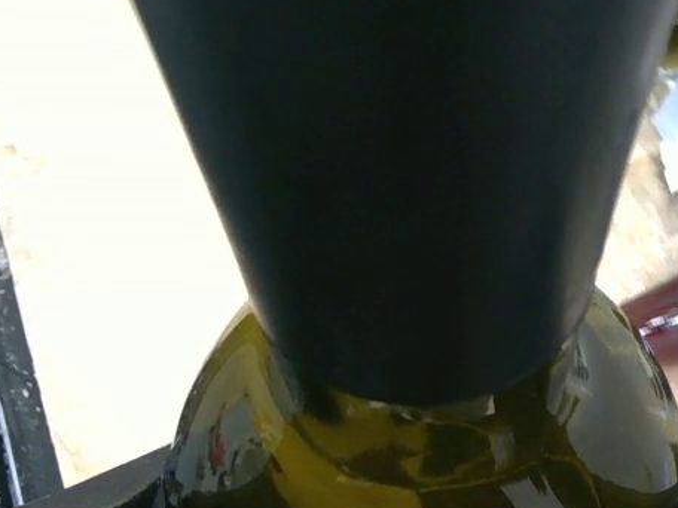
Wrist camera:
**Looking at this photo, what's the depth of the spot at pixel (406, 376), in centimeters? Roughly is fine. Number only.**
7

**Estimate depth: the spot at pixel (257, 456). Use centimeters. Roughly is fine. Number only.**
8

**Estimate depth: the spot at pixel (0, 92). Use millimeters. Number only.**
413

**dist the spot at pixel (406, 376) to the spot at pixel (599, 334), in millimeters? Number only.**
33

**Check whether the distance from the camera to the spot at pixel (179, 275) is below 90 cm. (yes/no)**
yes

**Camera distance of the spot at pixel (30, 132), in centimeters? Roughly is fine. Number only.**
40

